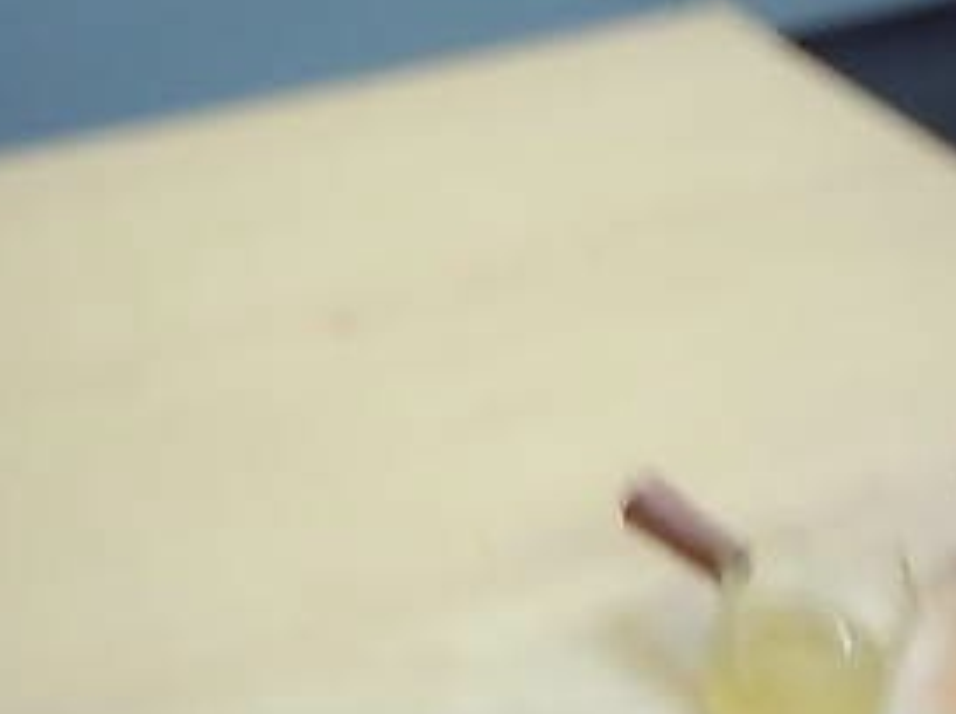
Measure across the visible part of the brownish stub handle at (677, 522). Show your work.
Physical span ≈ 4.4 cm
Endpoints: (629, 490), (740, 564)
Span in the image = √((740 - 629)² + (564 - 490)²) = 133 px
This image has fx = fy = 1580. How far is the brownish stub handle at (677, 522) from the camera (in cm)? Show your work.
Depth = focal length × physical span / span in the image = 1580 × 4.4 / 133 = 52.3 cm
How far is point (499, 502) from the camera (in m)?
0.58
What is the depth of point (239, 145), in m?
0.78
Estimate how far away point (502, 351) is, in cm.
65.5
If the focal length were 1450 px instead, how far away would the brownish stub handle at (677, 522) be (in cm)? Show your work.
Depth = focal length × physical span / span in the image = 1450 × 4.4 / 133 = 48.0 cm
